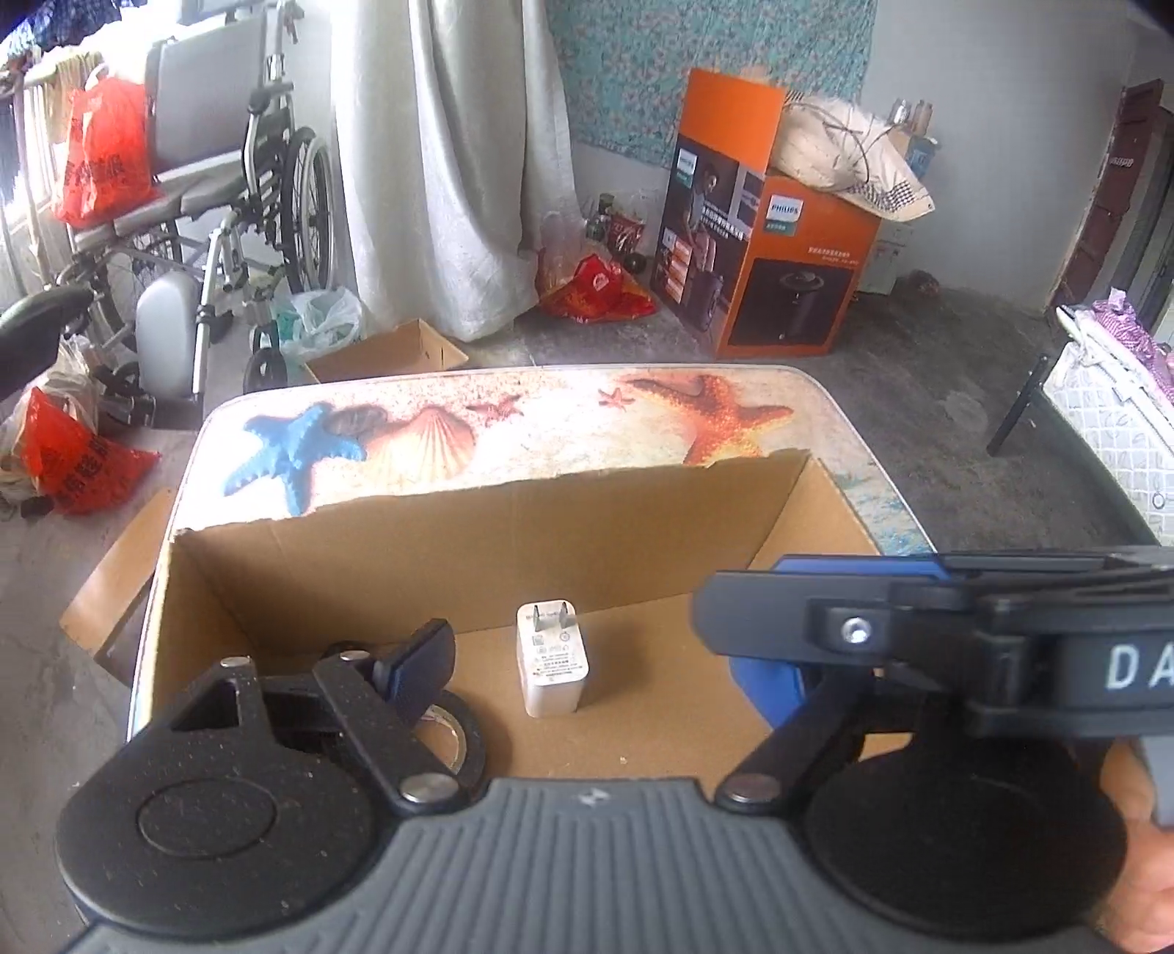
Operator: Does moving the wheelchair a short way to the right in the image take it farther from the white plug charger?
A: yes
B: no
Robot: B: no
Operator: Suppose both were swapped for identical balls at the same spots. Which ball would appear tinier, the white plug charger or the wheelchair?
A: the wheelchair
B: the white plug charger
Robot: A: the wheelchair
Operator: Which way, left or right, should the robot turn its wrist to bring the small cardboard box @ (388, 352) to the middle of the picture?
A: left
B: right
Robot: A: left
Operator: Which direction, right or left, would the white plug charger need to go to end up on the other side of the wheelchair as seen by the camera?
A: left
B: right
Robot: A: left
